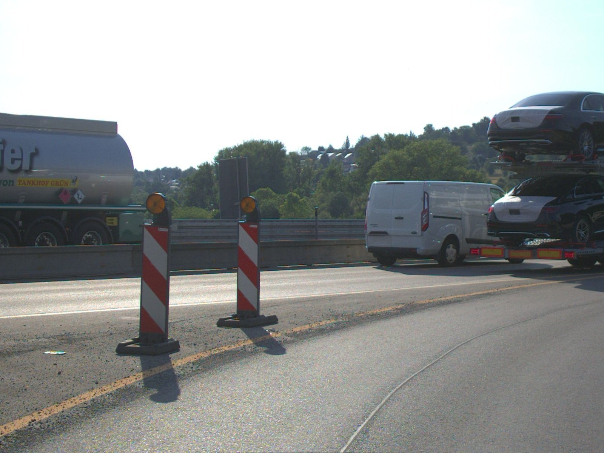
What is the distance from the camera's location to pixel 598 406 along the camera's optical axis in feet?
31.7

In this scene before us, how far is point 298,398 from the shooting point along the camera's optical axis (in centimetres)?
991

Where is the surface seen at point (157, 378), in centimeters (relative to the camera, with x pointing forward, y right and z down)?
(1064, -119, 124)

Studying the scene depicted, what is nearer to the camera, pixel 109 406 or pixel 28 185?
pixel 109 406

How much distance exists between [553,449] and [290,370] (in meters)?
3.64

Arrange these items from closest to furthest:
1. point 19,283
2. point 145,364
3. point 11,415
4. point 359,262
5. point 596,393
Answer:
1. point 11,415
2. point 596,393
3. point 145,364
4. point 19,283
5. point 359,262

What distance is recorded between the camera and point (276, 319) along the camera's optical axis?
15.1 metres

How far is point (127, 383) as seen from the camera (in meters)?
10.2

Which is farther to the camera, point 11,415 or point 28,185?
point 28,185

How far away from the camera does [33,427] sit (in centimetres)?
838

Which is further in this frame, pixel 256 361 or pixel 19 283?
pixel 19 283

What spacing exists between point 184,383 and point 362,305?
8.12 metres

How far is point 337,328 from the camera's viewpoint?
592 inches

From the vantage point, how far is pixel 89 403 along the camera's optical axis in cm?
938

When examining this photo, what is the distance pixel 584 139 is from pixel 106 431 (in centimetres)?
1975

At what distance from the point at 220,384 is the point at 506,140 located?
17337 millimetres

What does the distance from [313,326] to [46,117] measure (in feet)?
52.4

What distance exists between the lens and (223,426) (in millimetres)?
8467

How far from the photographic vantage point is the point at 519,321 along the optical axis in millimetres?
16034

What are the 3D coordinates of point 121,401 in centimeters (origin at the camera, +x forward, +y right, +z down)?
(953, -133, 128)

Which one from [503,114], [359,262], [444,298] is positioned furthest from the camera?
[359,262]

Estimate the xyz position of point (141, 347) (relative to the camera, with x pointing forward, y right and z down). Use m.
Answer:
(12.25, -1.52, 1.13)

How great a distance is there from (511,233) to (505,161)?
177 cm
